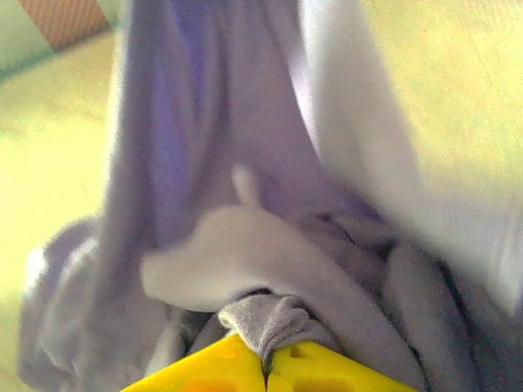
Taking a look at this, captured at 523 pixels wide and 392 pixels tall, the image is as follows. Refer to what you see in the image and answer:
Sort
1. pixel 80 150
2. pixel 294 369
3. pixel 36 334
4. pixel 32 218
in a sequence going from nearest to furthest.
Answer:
pixel 294 369
pixel 36 334
pixel 32 218
pixel 80 150

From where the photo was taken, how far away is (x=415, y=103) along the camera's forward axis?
14.01 inches

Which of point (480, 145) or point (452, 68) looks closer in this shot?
point (480, 145)

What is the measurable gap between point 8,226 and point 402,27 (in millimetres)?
443

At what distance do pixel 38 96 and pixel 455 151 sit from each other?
0.457m

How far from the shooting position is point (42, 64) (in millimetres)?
501

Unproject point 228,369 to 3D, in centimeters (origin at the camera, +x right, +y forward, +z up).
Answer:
(-0.6, 7.2, -3.3)

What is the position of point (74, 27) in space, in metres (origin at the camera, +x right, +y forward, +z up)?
(-0.261, 0.545, 0.234)

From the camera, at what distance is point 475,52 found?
1.249ft

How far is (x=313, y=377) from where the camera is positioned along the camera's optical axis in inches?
2.75

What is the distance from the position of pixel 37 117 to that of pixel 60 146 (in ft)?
0.223

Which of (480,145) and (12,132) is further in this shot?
(12,132)

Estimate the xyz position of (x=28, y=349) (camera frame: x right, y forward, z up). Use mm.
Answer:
(-169, 276, -112)

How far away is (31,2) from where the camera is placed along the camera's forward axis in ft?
1.638

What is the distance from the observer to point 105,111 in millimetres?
427

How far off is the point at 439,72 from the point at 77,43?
0.484 metres

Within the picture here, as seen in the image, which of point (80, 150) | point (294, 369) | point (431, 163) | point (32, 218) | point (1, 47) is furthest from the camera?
point (1, 47)

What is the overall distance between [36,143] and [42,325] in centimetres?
22.2

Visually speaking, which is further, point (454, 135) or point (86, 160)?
point (86, 160)

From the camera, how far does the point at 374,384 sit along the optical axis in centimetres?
6.6

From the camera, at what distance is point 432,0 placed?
0.436 meters

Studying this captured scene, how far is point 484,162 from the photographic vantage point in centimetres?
31.0
